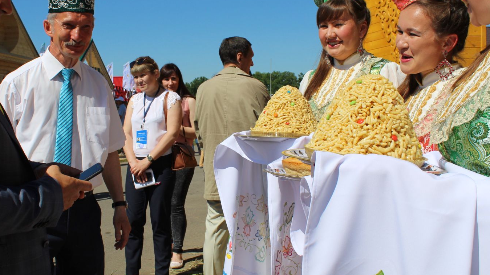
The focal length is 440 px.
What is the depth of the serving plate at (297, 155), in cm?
155.2
